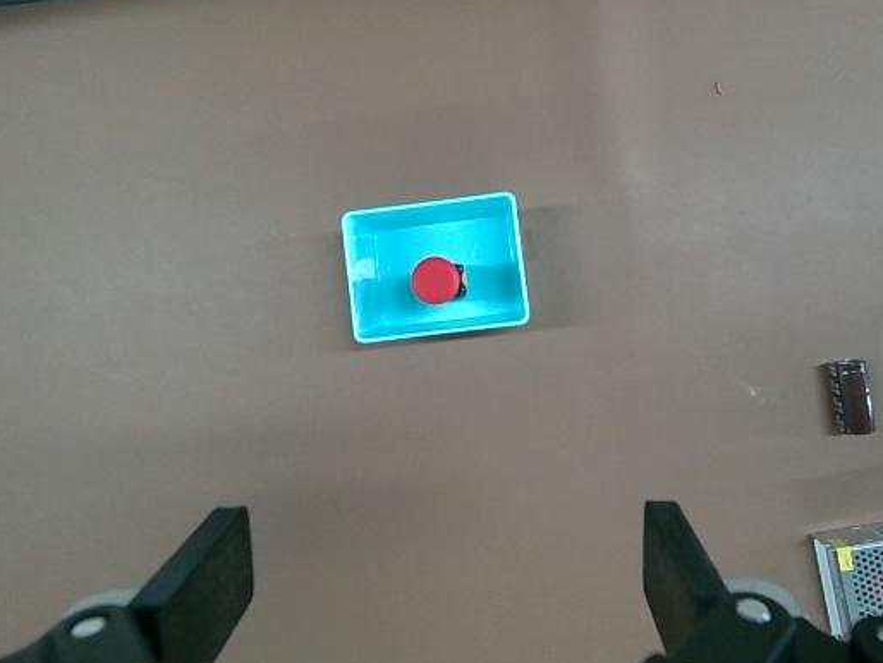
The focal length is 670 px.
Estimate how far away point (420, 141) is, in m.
0.616
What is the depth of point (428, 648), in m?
0.592
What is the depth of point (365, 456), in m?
0.604
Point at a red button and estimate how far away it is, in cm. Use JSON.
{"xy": [437, 277], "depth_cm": 53.1}
